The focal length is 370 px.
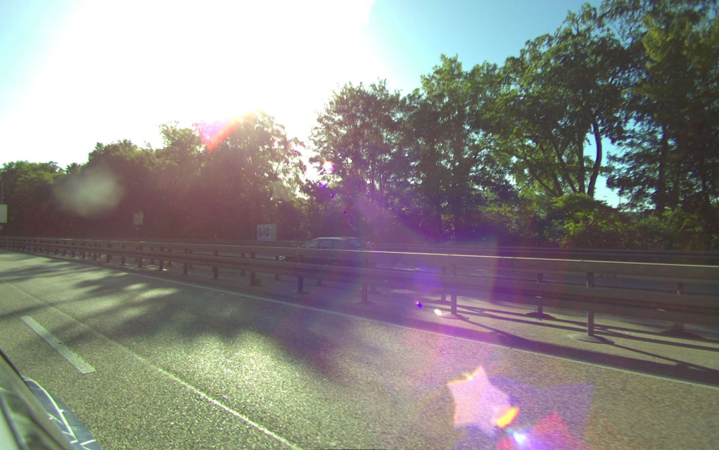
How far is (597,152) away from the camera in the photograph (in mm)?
25514

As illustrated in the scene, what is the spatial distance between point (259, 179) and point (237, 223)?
5354mm

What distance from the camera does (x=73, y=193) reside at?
55.7m

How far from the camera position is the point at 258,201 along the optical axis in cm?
3702

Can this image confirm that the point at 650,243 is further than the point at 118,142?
No

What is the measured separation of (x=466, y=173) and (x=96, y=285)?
18681 millimetres

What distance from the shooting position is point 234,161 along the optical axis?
36241 millimetres

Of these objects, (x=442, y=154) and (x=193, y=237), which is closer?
(x=442, y=154)

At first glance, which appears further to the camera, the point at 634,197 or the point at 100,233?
the point at 100,233

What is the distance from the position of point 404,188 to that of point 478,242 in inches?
332

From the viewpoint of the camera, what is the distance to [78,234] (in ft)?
230

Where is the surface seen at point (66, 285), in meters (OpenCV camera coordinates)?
(-8.01, 1.68, 10.41)

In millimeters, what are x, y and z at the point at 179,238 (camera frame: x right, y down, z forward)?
(-23439, 1923, 50295)

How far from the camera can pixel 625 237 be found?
18743mm

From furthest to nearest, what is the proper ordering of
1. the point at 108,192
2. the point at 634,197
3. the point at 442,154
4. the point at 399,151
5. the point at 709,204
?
the point at 108,192 → the point at 399,151 → the point at 442,154 → the point at 634,197 → the point at 709,204

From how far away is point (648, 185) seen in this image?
18708 millimetres

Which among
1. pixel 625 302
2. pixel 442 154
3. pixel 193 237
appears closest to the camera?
pixel 625 302

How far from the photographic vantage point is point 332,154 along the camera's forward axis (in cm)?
3124

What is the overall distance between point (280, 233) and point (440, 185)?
21.6 metres

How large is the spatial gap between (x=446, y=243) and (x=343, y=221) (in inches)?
371

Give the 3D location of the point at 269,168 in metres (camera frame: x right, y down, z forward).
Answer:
(-8.50, -5.37, 37.80)

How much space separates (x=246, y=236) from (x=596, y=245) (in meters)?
28.5

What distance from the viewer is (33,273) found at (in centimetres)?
1421
